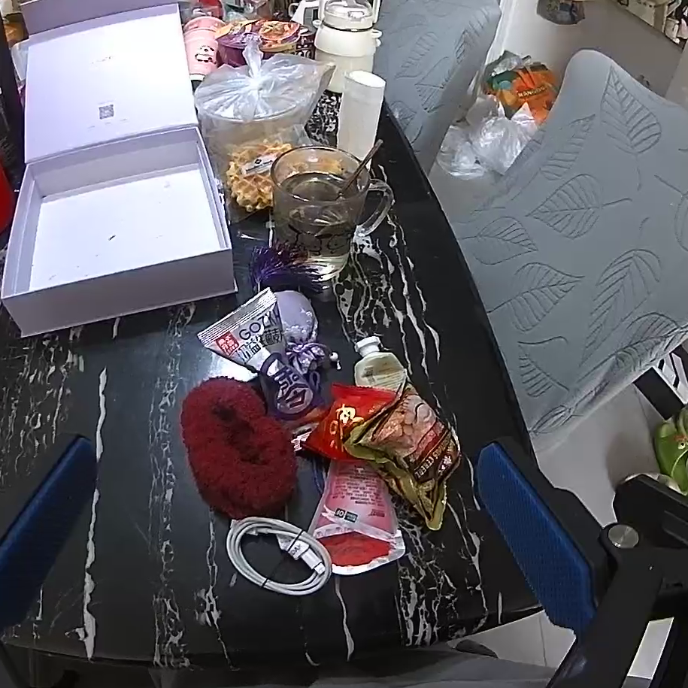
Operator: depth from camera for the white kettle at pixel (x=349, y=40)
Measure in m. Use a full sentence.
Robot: The camera is separated from the white kettle at pixel (x=349, y=40) by 0.621 m.
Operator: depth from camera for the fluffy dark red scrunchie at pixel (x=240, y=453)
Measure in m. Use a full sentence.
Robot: The camera is separated from the fluffy dark red scrunchie at pixel (x=240, y=453) by 0.308 m.
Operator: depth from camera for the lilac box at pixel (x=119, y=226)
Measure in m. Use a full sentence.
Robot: The camera is separated from the lilac box at pixel (x=119, y=226) by 0.496 m.
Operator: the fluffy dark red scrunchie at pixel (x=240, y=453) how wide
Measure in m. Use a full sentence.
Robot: The real width of the fluffy dark red scrunchie at pixel (x=240, y=453) is roughly 0.071 m.
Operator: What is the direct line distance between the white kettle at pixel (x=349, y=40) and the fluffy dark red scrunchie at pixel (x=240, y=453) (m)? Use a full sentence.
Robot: The fluffy dark red scrunchie at pixel (x=240, y=453) lies at a distance from the white kettle at pixel (x=349, y=40) of about 0.611 m.
